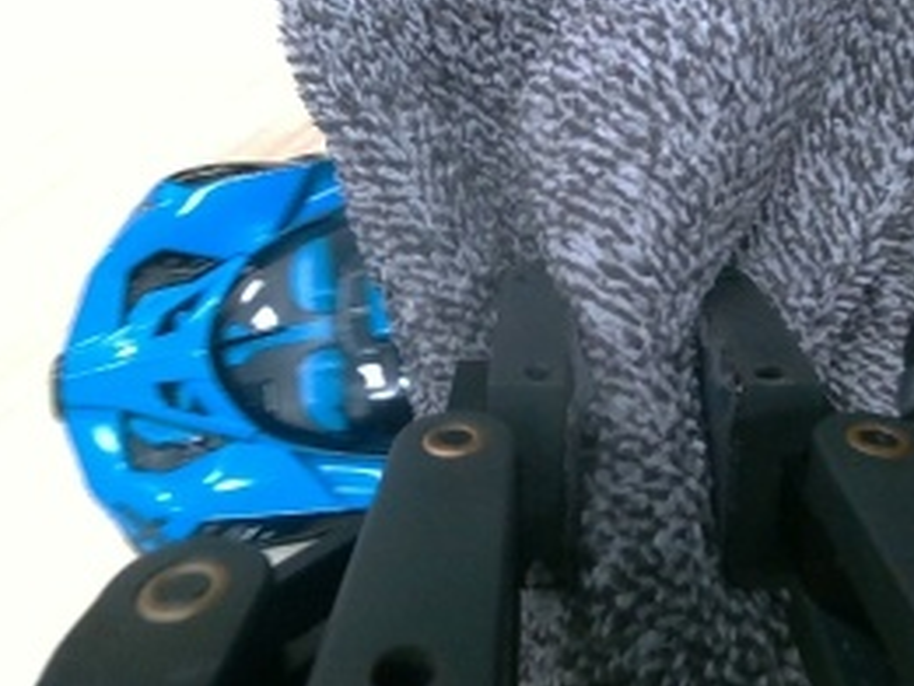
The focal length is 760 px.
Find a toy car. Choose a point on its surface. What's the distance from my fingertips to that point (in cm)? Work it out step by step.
Where the fingertips would meet: at (611, 323), depth ≈ 11.4 cm
Toy car: at (229, 383), depth ≈ 12.5 cm
Ahead = object depth − fingertip depth = 12.5 − 11.4 = 1.1 cm
Right of the fingertips ≈ -6.2 cm
Down from the fingertips ≈ 1.1 cm
Total distance = √(ahead² + right² + down²) = √(1.1² + (-6.2)² + 1.1²) = 6.4 cm
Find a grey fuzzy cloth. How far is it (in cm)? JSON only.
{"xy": [646, 64], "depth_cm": 8.4}
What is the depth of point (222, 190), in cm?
13.3
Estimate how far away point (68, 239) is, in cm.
15.5
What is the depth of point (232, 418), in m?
0.124
